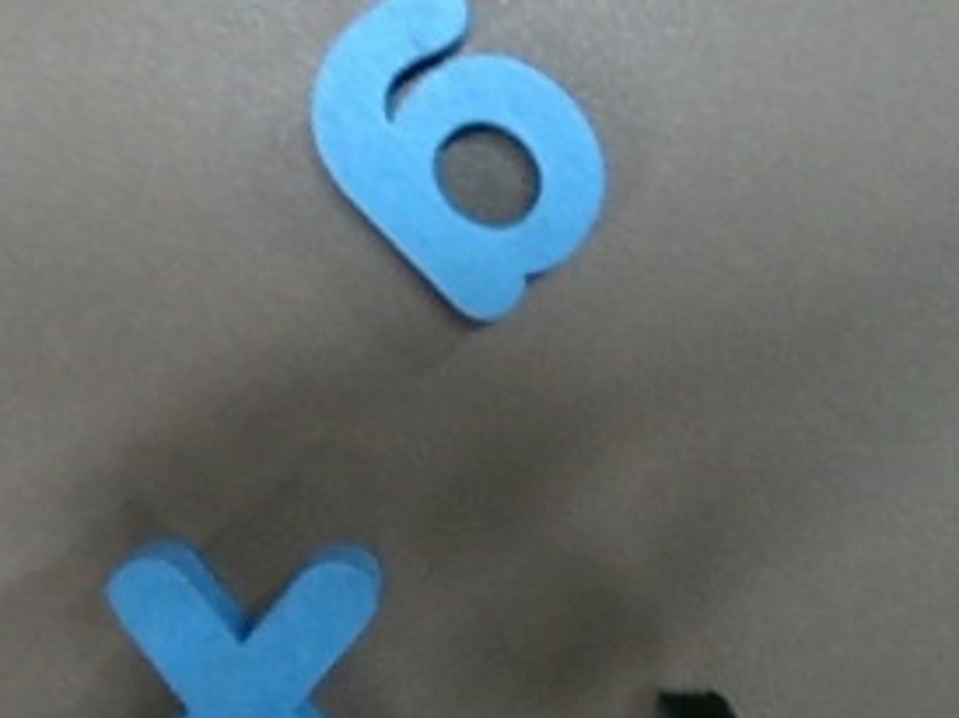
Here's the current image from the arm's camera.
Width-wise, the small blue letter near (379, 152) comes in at 22 mm.
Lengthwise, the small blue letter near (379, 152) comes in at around 32 mm.
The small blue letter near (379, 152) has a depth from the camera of 140 mm.
